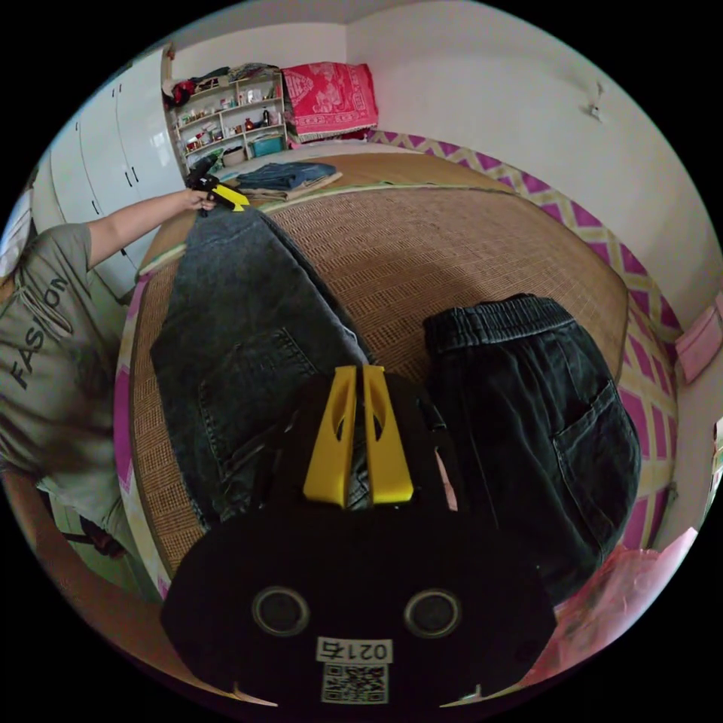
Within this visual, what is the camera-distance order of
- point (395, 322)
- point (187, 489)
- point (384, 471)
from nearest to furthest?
point (384, 471), point (187, 489), point (395, 322)

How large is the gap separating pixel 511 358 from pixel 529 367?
0.024 meters

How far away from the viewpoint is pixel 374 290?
37.4 cm

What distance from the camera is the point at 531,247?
1.668 ft

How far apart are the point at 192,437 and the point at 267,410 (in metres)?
0.115

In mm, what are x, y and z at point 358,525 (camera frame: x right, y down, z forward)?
(-1, 41, 47)

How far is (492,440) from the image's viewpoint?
0.177 m

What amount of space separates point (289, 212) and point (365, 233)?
286 millimetres

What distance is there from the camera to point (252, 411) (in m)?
0.237

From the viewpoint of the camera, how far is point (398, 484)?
6.2 centimetres

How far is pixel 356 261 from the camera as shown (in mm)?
416

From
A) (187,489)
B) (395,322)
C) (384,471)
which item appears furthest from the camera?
(395,322)

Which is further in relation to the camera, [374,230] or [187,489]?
[374,230]

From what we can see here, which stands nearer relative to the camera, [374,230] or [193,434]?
[193,434]

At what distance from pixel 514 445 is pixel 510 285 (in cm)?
40.9

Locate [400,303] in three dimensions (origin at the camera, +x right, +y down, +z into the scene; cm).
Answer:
(6.9, -11.2, 35.9)

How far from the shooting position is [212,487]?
0.612ft

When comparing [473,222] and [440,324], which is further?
[473,222]

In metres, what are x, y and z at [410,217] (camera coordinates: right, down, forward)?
(0.150, -0.449, 0.532)

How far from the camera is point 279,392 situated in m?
0.245

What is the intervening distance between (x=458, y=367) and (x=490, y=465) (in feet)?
0.346

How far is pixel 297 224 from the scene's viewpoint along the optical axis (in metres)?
0.503

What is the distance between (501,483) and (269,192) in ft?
3.155
